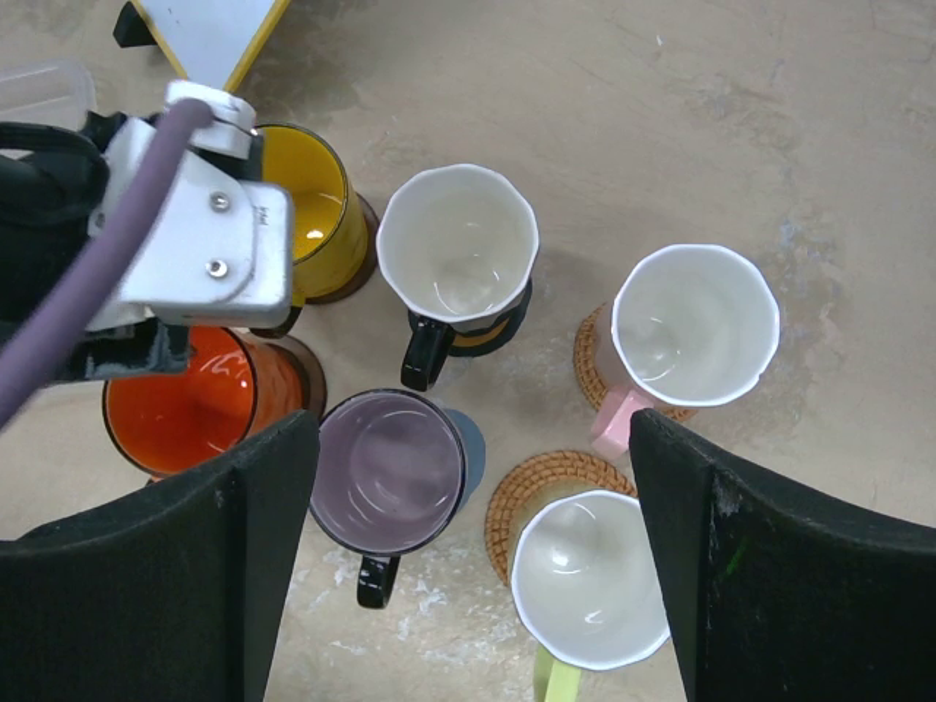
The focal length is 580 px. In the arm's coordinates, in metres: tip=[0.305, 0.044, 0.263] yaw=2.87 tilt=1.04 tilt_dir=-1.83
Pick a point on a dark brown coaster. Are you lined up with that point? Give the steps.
Dark brown coaster: pixel (524, 490)
Spot straight below the gripper: (488, 436)
Error right in the image: about 0.024 m
Error up in the image: about -0.037 m
Image right, in the arm's axes = (cos(yaw), sin(yaw)) = (cos(2.87), sin(2.87)) = (-0.963, 0.268)
Image up, in the arm's axes = (-sin(yaw), cos(yaw)) = (-0.268, -0.963)
Move = error right * image right + error up * image up = 0.024 * (-0.963, 0.268) + (-0.037) * (-0.268, -0.963) = (-0.013, 0.042) m
Goal = tip + move = (0.305, 0.044) + (-0.013, 0.042) = (0.292, 0.086) m
Distance to move = sqrt((-0.013)^2 + 0.042^2) = 0.044 m
Lined up (within 0.02 m)? 0.044 >= 0.02, so no
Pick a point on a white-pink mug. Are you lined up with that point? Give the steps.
White-pink mug: pixel (691, 328)
Spot straight below the gripper: (488, 436)
Error right in the image: about 0.127 m
Error up in the image: about 0.065 m
Image right, in the arm's axes = (cos(yaw), sin(yaw)) = (cos(2.87), sin(2.87)) = (-0.963, 0.268)
Image up, in the arm's axes = (-sin(yaw), cos(yaw)) = (-0.268, -0.963)
Move = error right * image right + error up * image up = 0.127 * (-0.963, 0.268) + 0.065 * (-0.268, -0.963) = (-0.140, -0.029) m
Goal = tip + move = (0.305, 0.044) + (-0.140, -0.029) = (0.165, 0.015) m
Distance to move = sqrt((-0.140)^2 + (-0.029)^2) = 0.143 m
Lined up (within 0.02 m)? 0.143 >= 0.02, so no
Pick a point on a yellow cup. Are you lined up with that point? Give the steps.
Yellow cup: pixel (329, 237)
Spot straight below the gripper: (488, 436)
Error right in the image: about -0.086 m
Error up in the image: about 0.109 m
Image right, in the arm's axes = (cos(yaw), sin(yaw)) = (cos(2.87), sin(2.87)) = (-0.963, 0.268)
Image up, in the arm's axes = (-sin(yaw), cos(yaw)) = (-0.268, -0.963)
Move = error right * image right + error up * image up = -0.086 * (-0.963, 0.268) + 0.109 * (-0.268, -0.963) = (0.054, -0.128) m
Goal = tip + move = (0.305, 0.044) + (0.054, -0.128) = (0.359, -0.084) m
Distance to move = sqrt(0.054^2 + (-0.128)^2) = 0.139 m
Lined up (within 0.02 m)? 0.139 >= 0.02, so no
